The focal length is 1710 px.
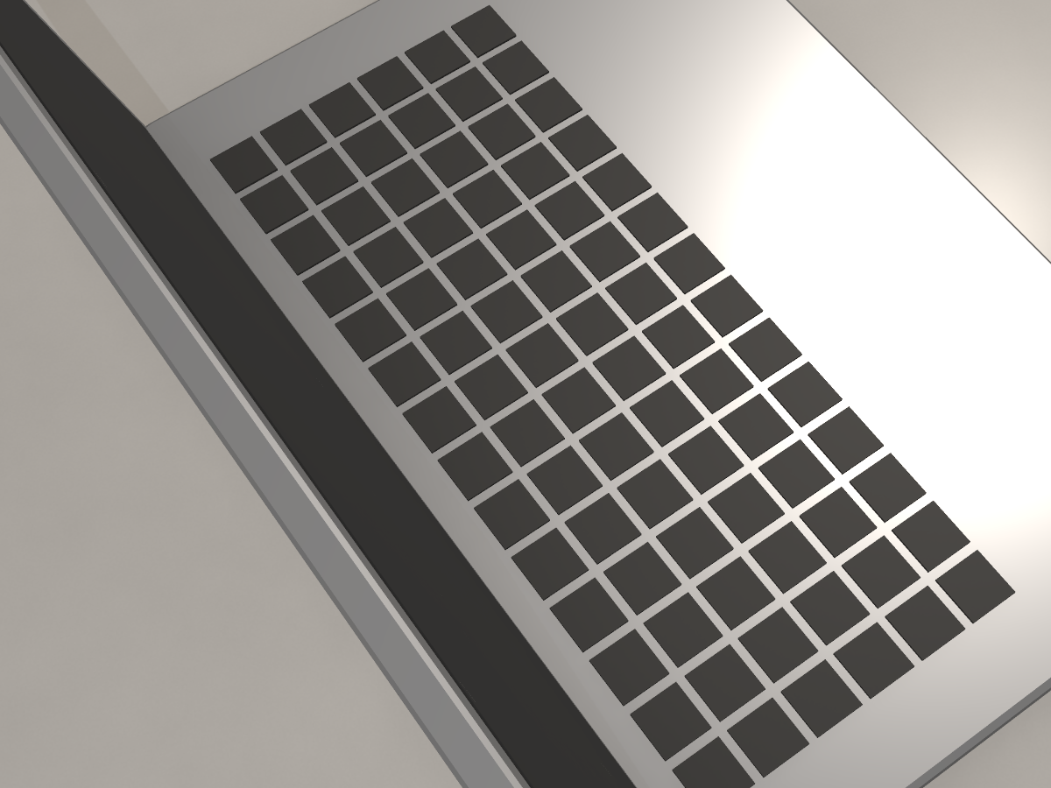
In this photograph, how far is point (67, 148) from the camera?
13.23 inches

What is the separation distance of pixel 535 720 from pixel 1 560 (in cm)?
21.9

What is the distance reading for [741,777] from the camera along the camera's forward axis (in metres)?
0.462

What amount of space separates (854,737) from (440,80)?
25.4 centimetres

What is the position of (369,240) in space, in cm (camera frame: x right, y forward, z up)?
(-5.0, 54.3, 4.9)

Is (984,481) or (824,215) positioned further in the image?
(824,215)

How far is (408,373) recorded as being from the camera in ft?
1.704

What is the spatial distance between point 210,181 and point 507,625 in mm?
192

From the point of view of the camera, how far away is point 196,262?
0.397 m

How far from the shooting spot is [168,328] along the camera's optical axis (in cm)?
31.6

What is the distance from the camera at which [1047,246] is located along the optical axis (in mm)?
555

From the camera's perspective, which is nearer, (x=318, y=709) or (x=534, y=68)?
(x=318, y=709)

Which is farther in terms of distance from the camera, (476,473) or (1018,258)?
(1018,258)

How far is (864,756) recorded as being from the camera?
0.465m

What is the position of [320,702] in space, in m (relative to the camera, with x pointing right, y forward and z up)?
(-0.058, 0.485, -0.088)

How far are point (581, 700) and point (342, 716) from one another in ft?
0.225

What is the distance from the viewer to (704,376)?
519mm

